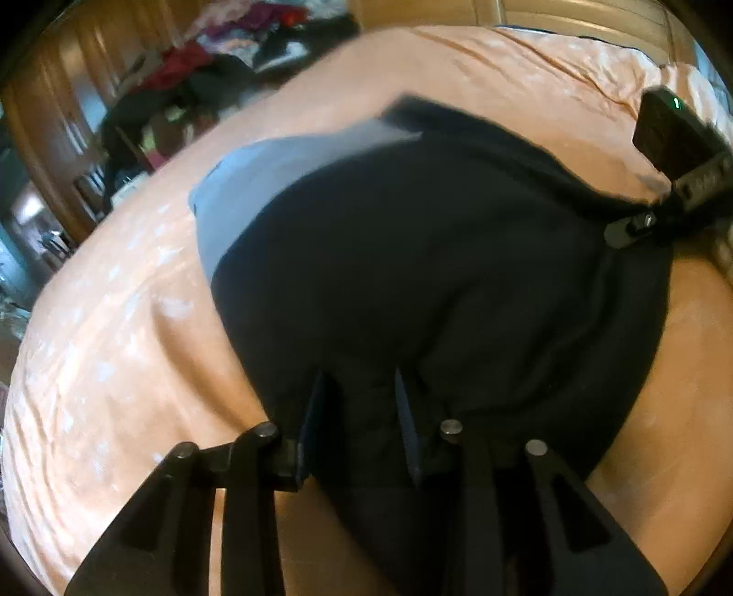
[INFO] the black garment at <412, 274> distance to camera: 12 cm
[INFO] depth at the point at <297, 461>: 7 cm
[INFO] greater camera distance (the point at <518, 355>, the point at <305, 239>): The point at <305, 239>
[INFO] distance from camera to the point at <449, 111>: 20 cm
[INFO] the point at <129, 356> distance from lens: 14 cm
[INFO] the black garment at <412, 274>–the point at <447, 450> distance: 7 cm
